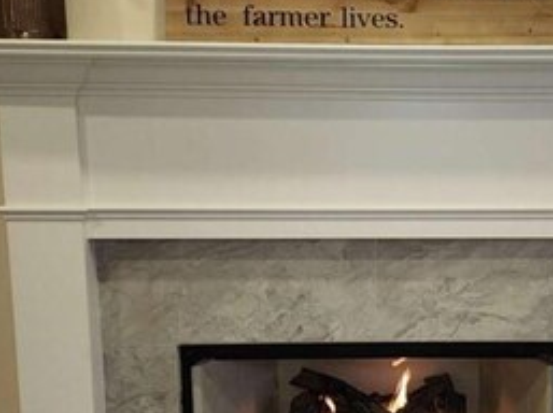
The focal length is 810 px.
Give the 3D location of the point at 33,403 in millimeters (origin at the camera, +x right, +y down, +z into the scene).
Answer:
(-562, 472, 2073)

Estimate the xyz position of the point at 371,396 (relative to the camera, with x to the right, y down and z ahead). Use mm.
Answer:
(281, 564, 2370)

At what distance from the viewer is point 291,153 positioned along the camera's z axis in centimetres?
193

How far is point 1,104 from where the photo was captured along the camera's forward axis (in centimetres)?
200

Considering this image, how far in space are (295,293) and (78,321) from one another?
51cm

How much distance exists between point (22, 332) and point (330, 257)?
0.74 metres

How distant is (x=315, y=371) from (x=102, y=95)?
3.34ft

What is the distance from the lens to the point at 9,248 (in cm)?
205

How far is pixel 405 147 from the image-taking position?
6.19ft

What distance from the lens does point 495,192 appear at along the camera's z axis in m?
1.86

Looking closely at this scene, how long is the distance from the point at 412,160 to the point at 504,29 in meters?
0.38

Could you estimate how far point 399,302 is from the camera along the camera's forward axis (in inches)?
78.0

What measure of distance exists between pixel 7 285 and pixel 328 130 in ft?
2.94

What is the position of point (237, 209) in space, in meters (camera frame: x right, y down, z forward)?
(-0.08, 0.01, 1.95)

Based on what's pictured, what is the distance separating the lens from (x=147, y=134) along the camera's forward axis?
197cm

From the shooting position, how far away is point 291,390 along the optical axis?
252cm

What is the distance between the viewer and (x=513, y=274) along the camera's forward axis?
193 centimetres

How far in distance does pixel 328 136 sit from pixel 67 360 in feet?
2.68
